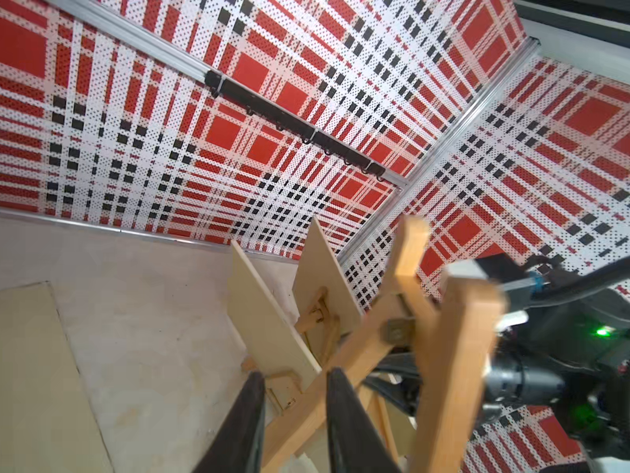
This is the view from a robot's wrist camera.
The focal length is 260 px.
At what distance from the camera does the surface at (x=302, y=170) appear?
32.2 in
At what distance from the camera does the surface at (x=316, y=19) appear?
21.5 in
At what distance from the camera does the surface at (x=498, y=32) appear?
29.1 in
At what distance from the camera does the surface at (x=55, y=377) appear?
16.3 in
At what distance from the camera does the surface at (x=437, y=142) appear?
37.2 in
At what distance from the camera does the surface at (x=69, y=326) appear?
18.6 in
